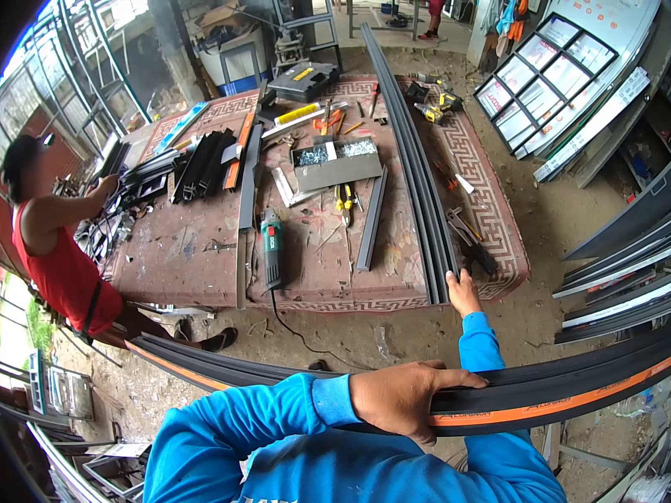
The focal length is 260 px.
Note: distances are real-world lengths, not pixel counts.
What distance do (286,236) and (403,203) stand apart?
0.41 m

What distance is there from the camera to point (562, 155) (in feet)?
4.49

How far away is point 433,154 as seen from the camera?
918 millimetres

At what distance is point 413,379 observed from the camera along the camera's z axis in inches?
9.54

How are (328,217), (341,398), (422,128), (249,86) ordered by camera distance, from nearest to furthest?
(341,398)
(328,217)
(422,128)
(249,86)

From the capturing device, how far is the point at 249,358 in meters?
1.40

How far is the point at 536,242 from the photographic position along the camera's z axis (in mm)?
1440

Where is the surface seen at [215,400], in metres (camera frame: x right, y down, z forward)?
(-0.150, 0.180, 0.252)

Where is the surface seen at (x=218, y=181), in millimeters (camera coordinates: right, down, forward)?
(-474, -279, 934)

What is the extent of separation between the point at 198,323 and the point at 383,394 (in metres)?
1.66

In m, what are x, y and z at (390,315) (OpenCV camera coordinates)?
(0.309, 0.367, 1.419)

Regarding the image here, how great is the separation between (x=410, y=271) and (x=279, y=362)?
101.7 centimetres

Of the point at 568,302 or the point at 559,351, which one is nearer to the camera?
the point at 559,351

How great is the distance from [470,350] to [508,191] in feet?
6.05

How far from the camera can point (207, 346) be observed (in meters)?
1.31

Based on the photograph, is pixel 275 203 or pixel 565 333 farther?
pixel 565 333

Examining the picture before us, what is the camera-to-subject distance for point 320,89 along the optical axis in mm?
1120

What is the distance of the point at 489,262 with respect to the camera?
71.0cm

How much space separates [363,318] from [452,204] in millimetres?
859

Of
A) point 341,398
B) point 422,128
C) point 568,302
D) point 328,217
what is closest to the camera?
point 341,398

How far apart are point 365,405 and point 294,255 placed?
608 mm

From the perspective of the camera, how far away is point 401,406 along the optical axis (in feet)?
0.72

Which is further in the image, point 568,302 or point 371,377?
point 568,302
